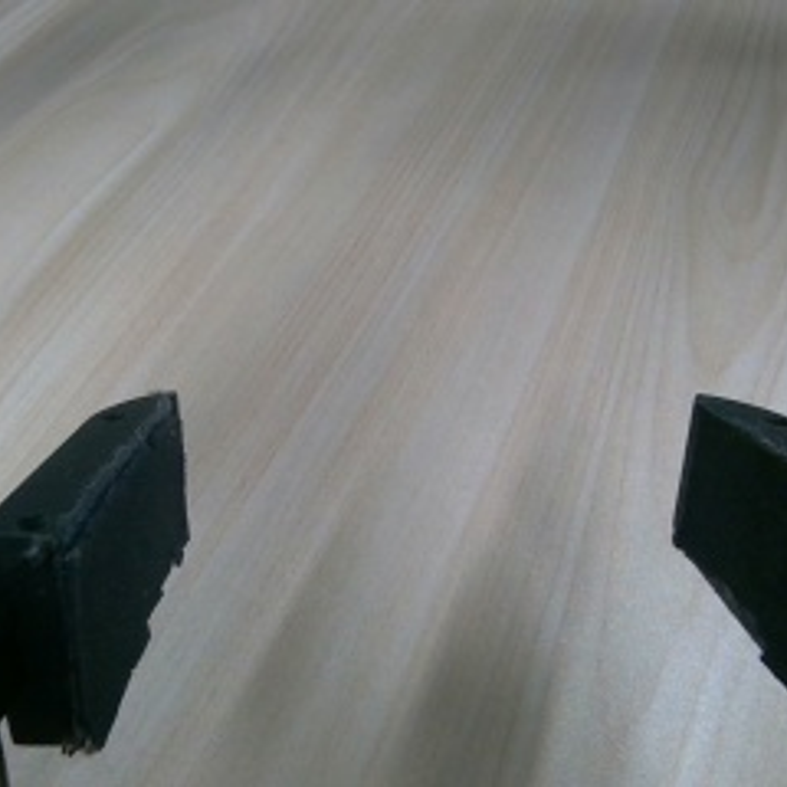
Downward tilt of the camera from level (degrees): 59 degrees
